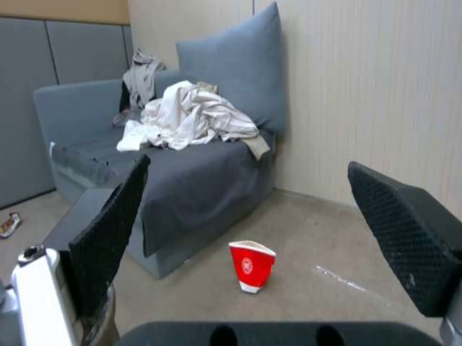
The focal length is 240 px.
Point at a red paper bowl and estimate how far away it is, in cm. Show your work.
Location: (251, 266)
Edges: (234, 270), (275, 259)
Size in pixels = sqrt((275 - 234)**2 + (270 - 259)**2) = 42 px
Actual size ~ 13.1 cm
Depth = focal length * actual size / size in pixels = 240 * 13.1 / 42 = 74.9 cm
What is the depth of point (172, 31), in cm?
161.2
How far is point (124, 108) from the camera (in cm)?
178.2
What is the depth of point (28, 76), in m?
1.516
